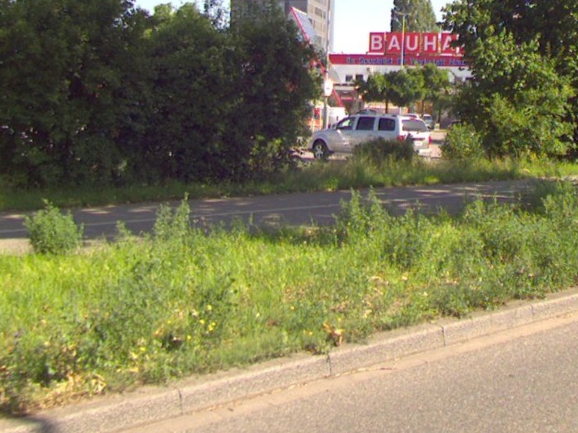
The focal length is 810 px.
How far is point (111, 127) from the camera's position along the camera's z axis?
43.2 ft

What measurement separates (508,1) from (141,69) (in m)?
14.7

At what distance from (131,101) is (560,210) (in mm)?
7271

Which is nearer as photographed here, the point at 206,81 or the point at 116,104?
the point at 116,104

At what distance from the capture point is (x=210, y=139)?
14562 millimetres

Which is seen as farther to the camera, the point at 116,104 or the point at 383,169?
the point at 383,169

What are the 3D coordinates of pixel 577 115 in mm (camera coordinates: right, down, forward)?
(8090, -2734, 22439)

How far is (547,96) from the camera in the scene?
21.7 m

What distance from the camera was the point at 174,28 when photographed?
50.5 ft

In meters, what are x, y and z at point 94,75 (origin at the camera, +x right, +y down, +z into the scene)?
(-3.07, -2.15, 12.57)

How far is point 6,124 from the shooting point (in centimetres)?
1278

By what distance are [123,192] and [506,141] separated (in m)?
11.6

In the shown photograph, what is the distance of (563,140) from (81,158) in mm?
13217

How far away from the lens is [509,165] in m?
18.9

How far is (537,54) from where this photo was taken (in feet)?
69.1

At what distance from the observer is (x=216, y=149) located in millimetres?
14335

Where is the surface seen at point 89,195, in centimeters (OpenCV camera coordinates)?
(-308, -32, 1253)

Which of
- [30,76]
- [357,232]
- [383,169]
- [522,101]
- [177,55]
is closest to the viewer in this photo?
[357,232]

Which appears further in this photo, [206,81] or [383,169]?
[383,169]

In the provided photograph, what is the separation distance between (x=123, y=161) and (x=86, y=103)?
1.30 m

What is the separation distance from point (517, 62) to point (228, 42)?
366 inches

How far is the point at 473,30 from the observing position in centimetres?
2422

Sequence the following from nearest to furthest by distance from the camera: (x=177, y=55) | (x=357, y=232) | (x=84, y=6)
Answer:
1. (x=357, y=232)
2. (x=84, y=6)
3. (x=177, y=55)
